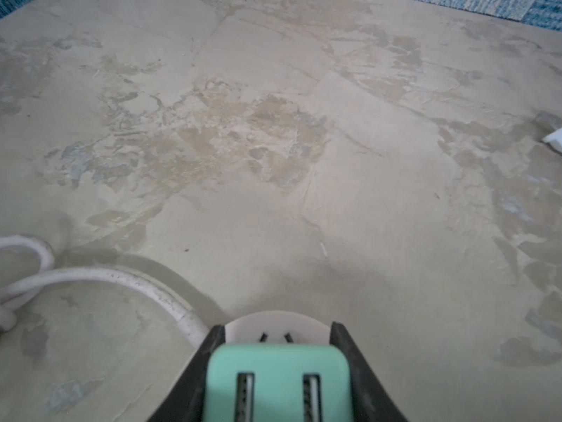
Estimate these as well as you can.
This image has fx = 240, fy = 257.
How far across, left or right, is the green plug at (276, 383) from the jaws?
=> 0.1cm right
